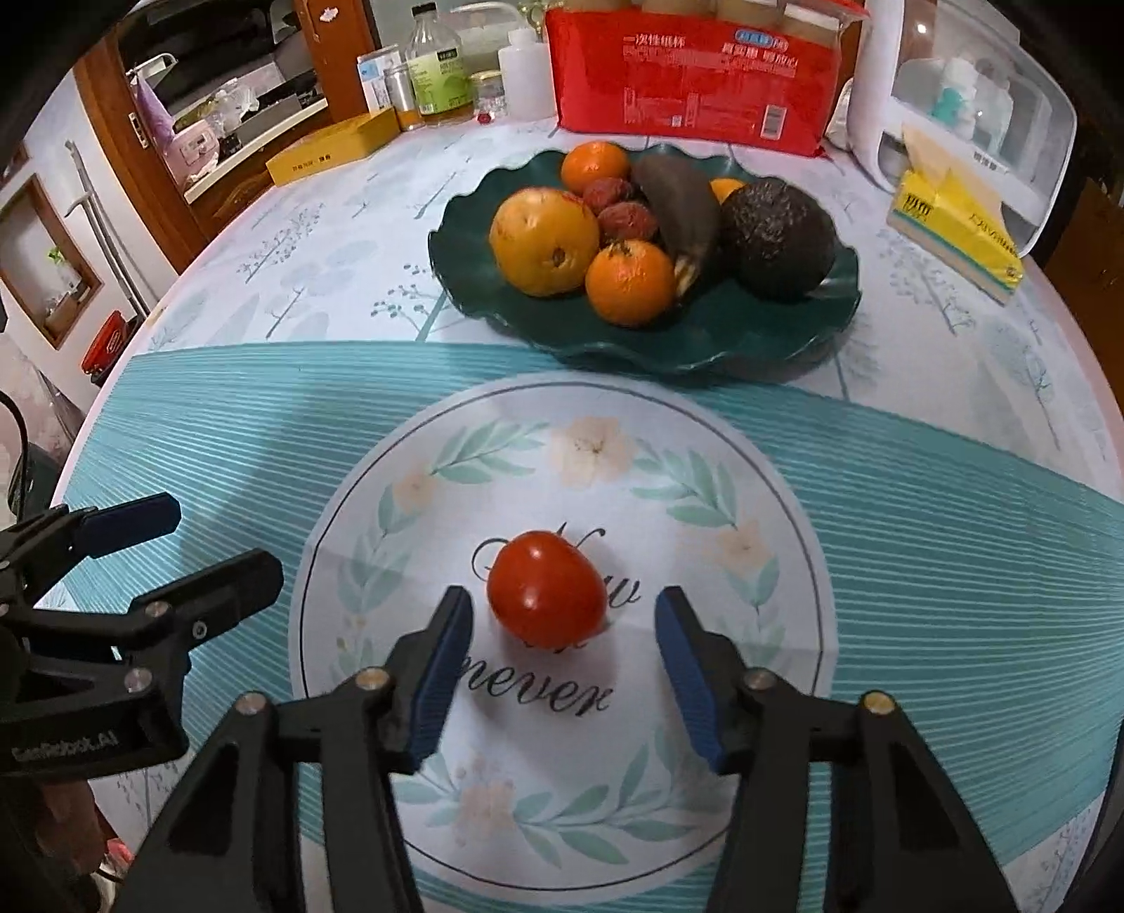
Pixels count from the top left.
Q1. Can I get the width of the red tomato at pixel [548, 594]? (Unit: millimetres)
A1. 36 mm.

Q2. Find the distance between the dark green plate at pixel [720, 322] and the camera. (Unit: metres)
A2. 0.181 m.

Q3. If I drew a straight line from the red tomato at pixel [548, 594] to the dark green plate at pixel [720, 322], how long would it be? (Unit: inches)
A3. 5.8 in.

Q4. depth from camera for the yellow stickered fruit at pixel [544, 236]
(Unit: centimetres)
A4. 16.1 cm.

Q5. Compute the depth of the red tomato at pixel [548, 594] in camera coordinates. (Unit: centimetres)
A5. 11.5 cm.

